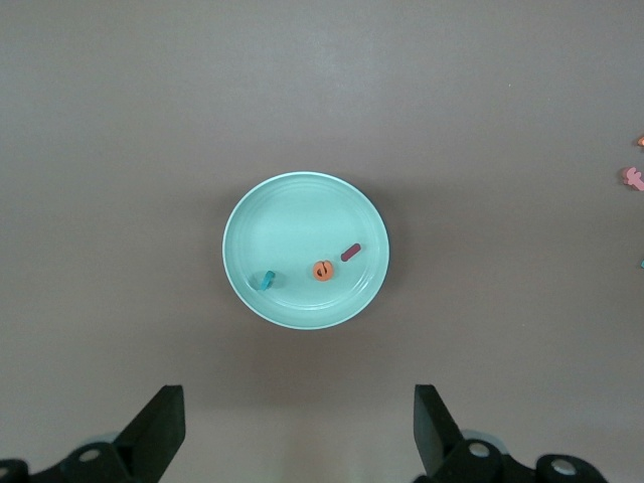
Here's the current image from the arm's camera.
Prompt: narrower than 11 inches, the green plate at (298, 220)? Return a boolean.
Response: true

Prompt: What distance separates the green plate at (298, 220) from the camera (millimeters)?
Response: approx. 473 millimeters

